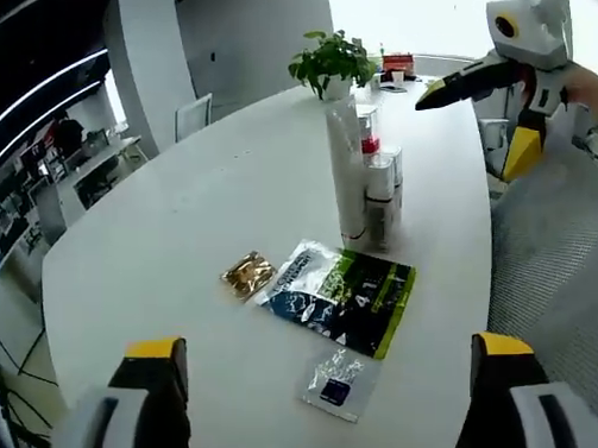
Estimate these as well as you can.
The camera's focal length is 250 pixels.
Q: distance from camera to pixel [306, 203]? I need it in cm. Number only.
A: 42.0
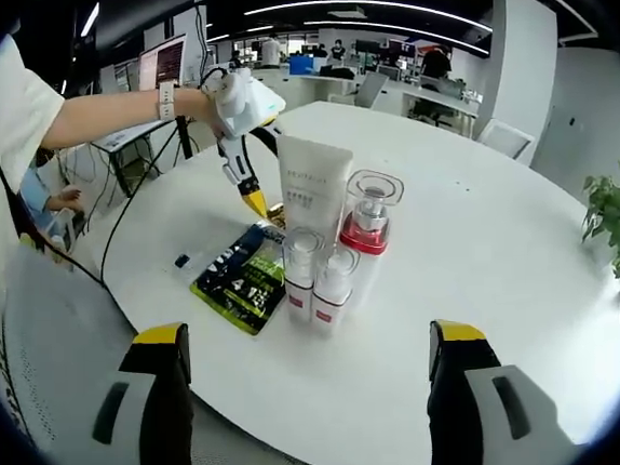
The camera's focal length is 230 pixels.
Q: distance from camera to pixel [302, 264]? I need it in cm. Number only.
A: 17.3
